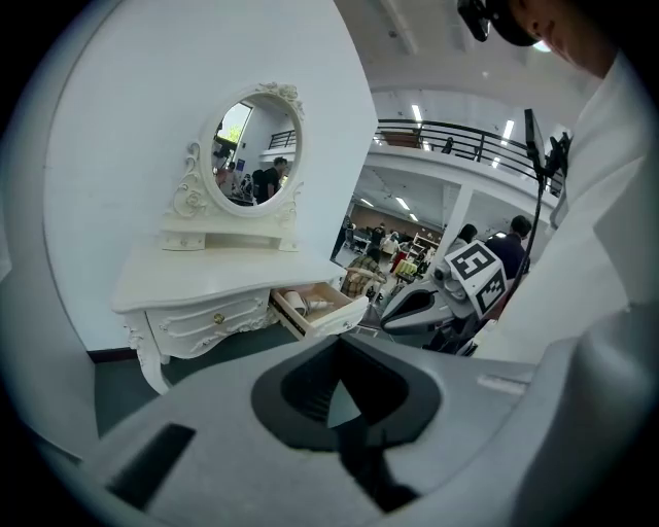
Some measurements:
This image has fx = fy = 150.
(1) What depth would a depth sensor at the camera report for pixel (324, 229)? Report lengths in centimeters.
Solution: 132.8
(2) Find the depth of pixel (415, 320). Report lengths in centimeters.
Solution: 20.1
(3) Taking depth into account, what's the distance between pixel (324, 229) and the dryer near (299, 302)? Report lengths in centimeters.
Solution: 84.8
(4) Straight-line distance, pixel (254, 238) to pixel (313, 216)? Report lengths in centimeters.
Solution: 50.9
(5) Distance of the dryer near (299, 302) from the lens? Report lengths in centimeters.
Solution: 61.0
